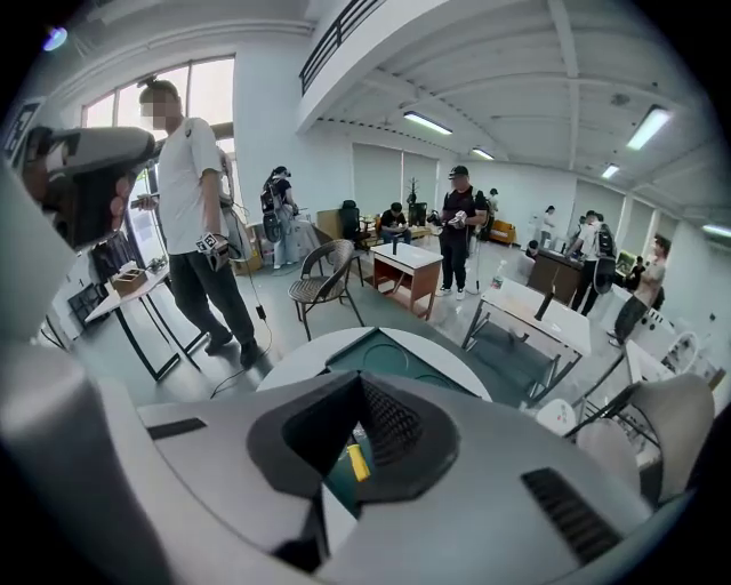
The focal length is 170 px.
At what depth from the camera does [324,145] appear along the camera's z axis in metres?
3.159

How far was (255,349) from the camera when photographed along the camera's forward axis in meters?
1.273

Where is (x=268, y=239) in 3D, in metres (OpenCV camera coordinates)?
(-1.548, -0.808, 2.645)

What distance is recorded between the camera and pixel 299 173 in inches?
124.96

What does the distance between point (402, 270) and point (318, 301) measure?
818mm

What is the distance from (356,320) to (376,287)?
62.4 centimetres

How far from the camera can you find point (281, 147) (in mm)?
2746

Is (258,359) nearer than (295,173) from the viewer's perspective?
Yes

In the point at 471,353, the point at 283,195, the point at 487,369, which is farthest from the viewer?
the point at 283,195

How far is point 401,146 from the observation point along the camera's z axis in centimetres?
398.3

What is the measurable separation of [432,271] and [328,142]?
3.761 metres

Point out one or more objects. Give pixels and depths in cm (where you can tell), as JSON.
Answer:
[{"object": "yellow handle", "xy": [358, 463]}, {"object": "person", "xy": [194, 216]}, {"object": "green box", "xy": [394, 357], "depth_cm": 32.6}]

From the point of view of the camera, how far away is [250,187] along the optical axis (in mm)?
2808

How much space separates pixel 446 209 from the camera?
74.87 inches

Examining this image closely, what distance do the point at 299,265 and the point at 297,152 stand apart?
244.3 centimetres

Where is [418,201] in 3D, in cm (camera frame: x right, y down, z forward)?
(190.2, -285.6, 524.6)

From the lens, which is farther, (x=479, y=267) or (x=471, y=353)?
(x=479, y=267)

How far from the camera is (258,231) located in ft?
9.459
